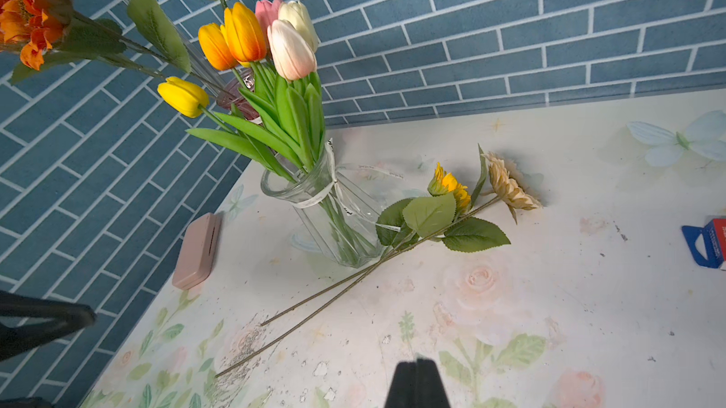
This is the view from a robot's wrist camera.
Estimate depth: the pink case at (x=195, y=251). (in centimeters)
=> 63.2
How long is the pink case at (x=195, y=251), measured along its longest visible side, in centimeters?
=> 15.8
